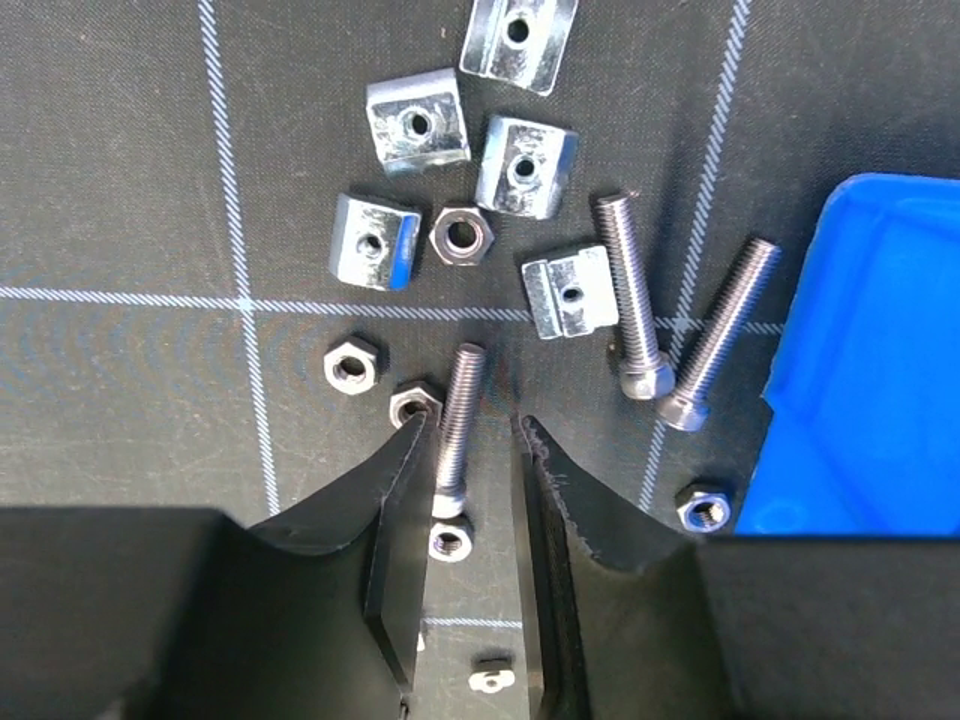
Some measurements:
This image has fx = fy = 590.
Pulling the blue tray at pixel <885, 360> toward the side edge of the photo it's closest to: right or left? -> right
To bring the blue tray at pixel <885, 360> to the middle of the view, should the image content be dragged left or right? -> left
